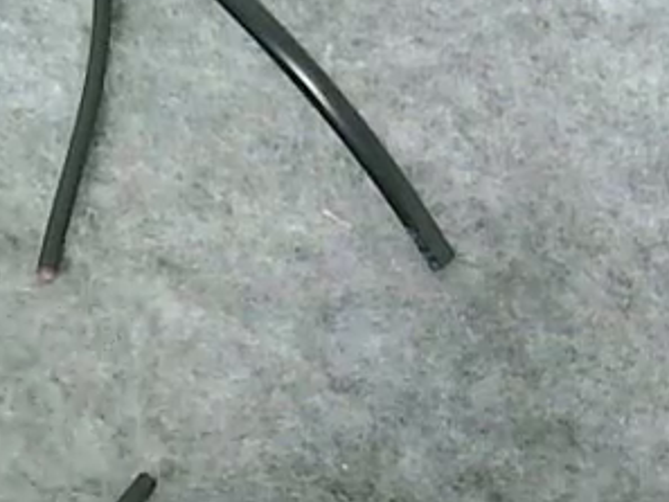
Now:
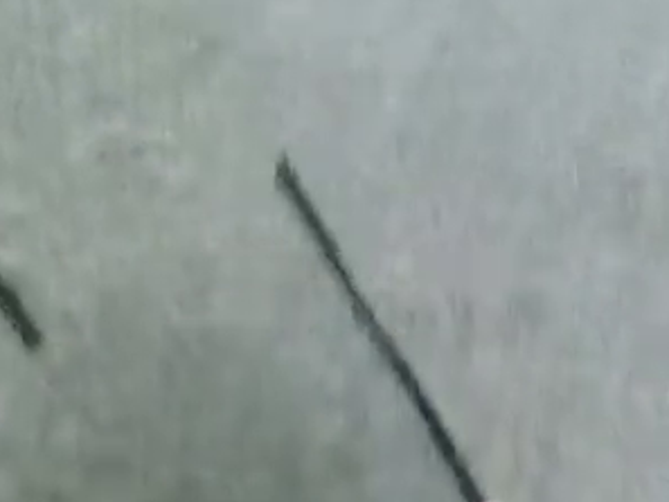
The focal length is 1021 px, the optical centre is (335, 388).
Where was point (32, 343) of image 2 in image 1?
[436, 252]
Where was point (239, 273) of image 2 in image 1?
out of view
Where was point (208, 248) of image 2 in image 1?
[667, 105]
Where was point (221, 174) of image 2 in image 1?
out of view
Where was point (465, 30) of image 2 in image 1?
out of view
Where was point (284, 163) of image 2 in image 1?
out of view
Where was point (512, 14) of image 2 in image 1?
out of view
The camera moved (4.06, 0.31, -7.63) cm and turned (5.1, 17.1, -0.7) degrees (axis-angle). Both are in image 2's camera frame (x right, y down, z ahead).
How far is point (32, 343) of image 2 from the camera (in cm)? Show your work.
Same point in image 1: (436, 252)
Lens distortion: small
Without the rotation = (436, 252) rotated by (-5.1, -17.1, 0.7) degrees = (130, 342)
Disparity in x = 130 - 32 = 98 px
Pixels from centre = 130 - 335 = -205 px
Depth = (focal length * move right - pixels from centre * move ahead) / disparity = (1021 * 4.06 - (-205) * (-7.63)) / 98 = (4145.26 - 1564.15) / 98 = 2581.11 / 98 = 26.3 cm
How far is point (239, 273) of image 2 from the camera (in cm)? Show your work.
Same point in image 1: out of view, so can't triangulate
Depth by eye: about 30.6 cm
